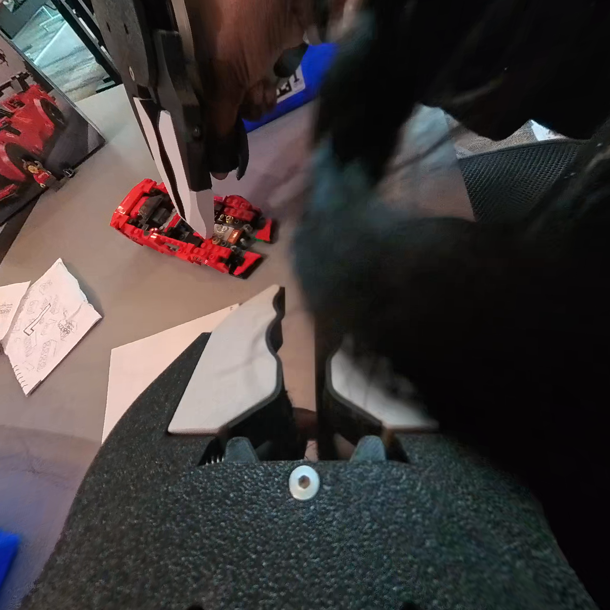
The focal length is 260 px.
the blurred black sleeve near [429, 297] depth from viewpoint ... 0.14 m
the spot at pixel [199, 121] camera depth ... 0.13 m
the spot at pixel [512, 211] z distance from camera ... 0.20 m
the spot at pixel [91, 76]-the spot at pixel [374, 425] closer to camera ... the spot at pixel [374, 425]
